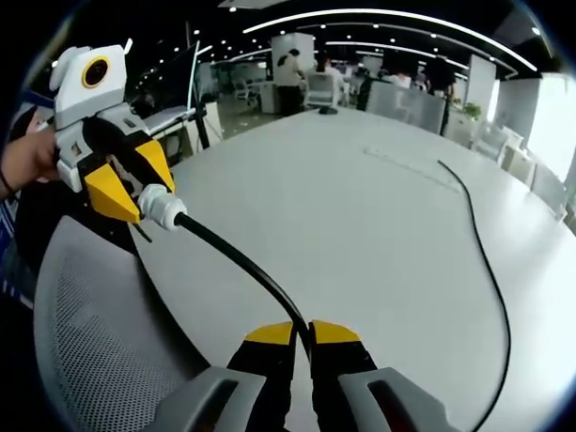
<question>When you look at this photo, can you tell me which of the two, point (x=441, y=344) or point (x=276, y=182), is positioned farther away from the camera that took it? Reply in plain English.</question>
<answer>Of point (x=441, y=344) and point (x=276, y=182), the one with the larger depth is point (x=276, y=182).</answer>
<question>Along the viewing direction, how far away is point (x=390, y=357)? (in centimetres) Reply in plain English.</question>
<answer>The distance between the lens and point (x=390, y=357) is 15.1 cm.</answer>
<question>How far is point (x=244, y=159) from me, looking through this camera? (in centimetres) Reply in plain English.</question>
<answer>Measured from the camera, point (x=244, y=159) is 51.5 cm away.</answer>
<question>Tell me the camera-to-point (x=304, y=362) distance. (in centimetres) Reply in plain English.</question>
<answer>The estimated depth of point (x=304, y=362) from the camera is 16.1 cm.</answer>
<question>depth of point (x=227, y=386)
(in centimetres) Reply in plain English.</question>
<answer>Along the camera's viewing axis, point (x=227, y=386) is 4.4 cm out.</answer>
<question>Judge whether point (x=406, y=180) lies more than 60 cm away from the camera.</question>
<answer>No</answer>
